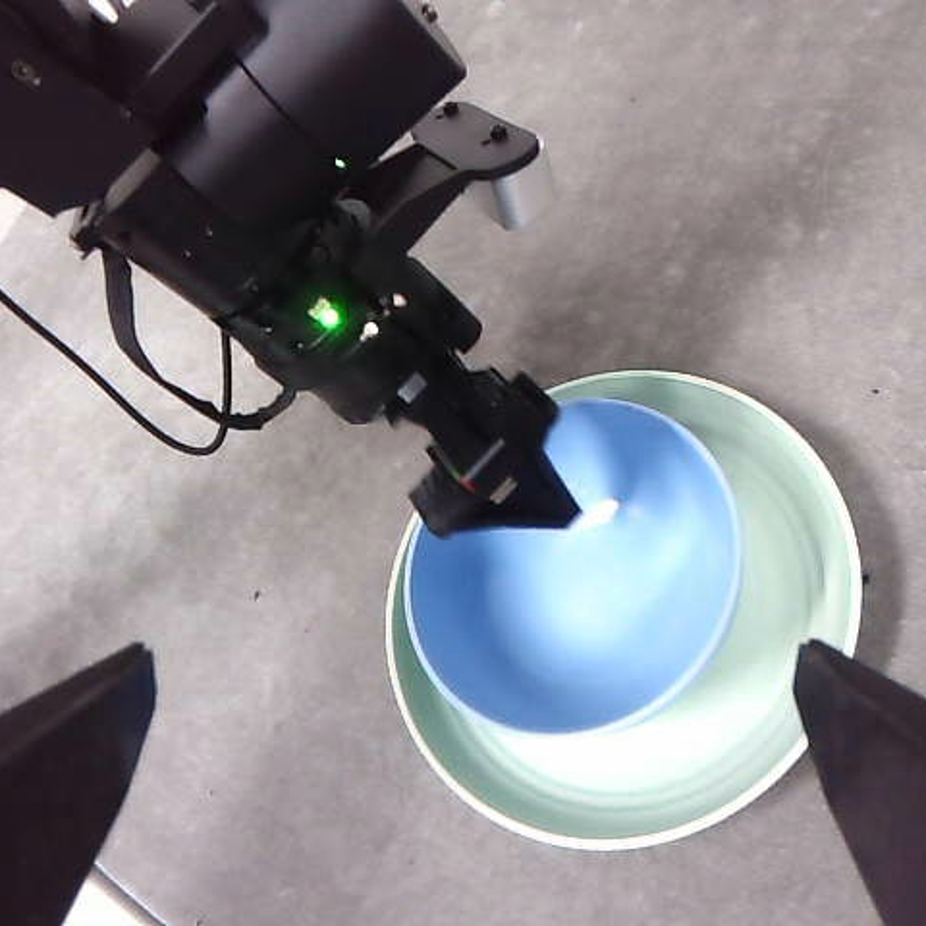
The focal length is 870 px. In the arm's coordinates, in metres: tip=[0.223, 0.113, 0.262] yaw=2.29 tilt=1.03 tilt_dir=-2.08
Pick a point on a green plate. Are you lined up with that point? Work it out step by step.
Green plate: pixel (654, 782)
Where the gripper would land if it went straight down: (805, 882)
Gap right in the picture ≈ -0.048 m
Gap up in the picture ≈ 0.037 m
Picture right, in the arm's axes = (cos(yaw), sin(yaw)) = (cos(2.29), sin(2.29)) = (-0.659, 0.752)
Picture up, in the arm's axes = (-sin(yaw), cos(yaw)) = (-0.752, -0.659)
Move = gap right × picture right + gap up × picture up = -0.048 × (-0.659, 0.752) + 0.037 × (-0.752, -0.659) = (0.004, -0.060) m
Target = tip + move = (0.223, 0.113) + (0.004, -0.060) = (0.227, 0.053) m
Length of the move = √(0.004² + (-0.060)²) = 0.060 m
Lined up (within 0.02 m)? 0.060 ≥ 0.02, so no
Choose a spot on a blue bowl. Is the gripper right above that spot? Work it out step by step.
Blue bowl: pixel (546, 631)
Where the gripper would land if it went straight down: (805, 882)
Gap right in the picture ≈ -0.084 m
Gap up in the picture ≈ 0.098 m
Picture right, in the arm's axes = (cos(yaw), sin(yaw)) = (cos(2.29), sin(2.29)) = (-0.659, 0.752)
Picture up, in the arm's axes = (-sin(yaw), cos(yaw)) = (-0.752, -0.659)
Move = gap right × picture right + gap up × picture up = -0.084 × (-0.659, 0.752) + 0.098 × (-0.752, -0.659) = (-0.018, -0.128) m
Target = tip + move = (0.223, 0.113) + (-0.018, -0.128) = (0.205, -0.015) m
Length of the move = √((-0.018)² + (-0.128)²) = 0.129 m
Lined up (within 0.02 m)? 0.129 ≥ 0.02, so no
